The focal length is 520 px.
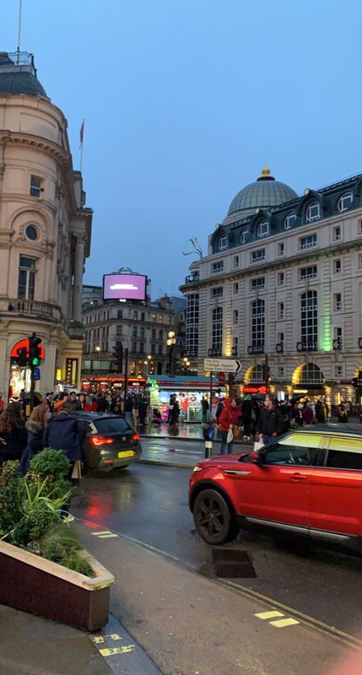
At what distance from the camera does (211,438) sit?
12479 mm

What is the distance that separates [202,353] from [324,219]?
25.8 meters

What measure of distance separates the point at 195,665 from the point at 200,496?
3672 millimetres

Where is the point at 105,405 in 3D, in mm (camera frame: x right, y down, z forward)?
(-4062, 3672, 27883)

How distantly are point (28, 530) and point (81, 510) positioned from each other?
4.14 meters

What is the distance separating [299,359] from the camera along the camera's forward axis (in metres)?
57.5

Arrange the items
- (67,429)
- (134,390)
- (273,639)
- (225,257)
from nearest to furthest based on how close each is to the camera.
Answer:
(273,639), (67,429), (134,390), (225,257)

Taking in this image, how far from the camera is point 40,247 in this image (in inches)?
1343

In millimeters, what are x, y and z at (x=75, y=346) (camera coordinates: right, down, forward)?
(-9409, 788, 45925)

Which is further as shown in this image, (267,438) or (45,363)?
(45,363)

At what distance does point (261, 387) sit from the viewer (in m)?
54.7

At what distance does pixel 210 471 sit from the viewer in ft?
24.4

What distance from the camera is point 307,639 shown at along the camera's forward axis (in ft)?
14.1

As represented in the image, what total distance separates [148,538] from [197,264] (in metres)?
70.8

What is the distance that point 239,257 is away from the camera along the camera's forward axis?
68.0 metres

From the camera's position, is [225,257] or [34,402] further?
[225,257]

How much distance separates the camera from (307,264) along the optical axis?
57751 mm

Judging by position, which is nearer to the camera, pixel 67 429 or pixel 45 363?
pixel 67 429

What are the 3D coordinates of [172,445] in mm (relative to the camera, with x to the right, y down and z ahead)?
(-326, 4181, 19932)

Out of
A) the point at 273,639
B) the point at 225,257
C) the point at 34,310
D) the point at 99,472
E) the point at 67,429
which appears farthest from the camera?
the point at 225,257

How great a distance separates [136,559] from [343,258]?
2029 inches

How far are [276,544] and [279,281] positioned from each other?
184 ft

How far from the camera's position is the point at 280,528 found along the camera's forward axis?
21.5 ft
